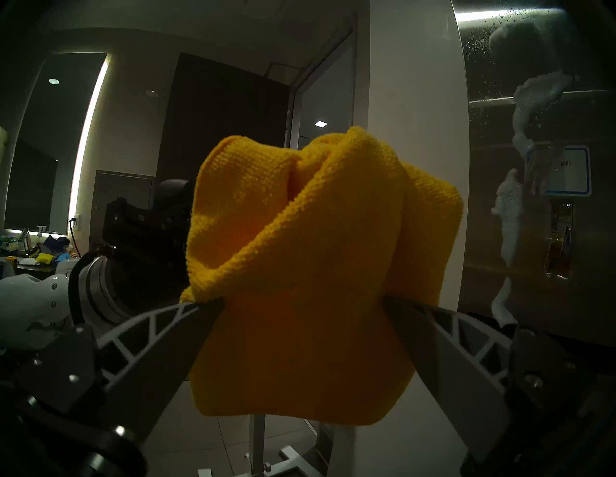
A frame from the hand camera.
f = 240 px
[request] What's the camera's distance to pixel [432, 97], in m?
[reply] 0.417 m
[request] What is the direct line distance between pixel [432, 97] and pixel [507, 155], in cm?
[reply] 23.1 cm
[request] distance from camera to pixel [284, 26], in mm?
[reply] 1492 mm
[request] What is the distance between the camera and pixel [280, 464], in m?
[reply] 0.973 m
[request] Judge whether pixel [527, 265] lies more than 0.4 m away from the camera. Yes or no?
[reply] No
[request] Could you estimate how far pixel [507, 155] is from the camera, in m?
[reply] 0.261 m
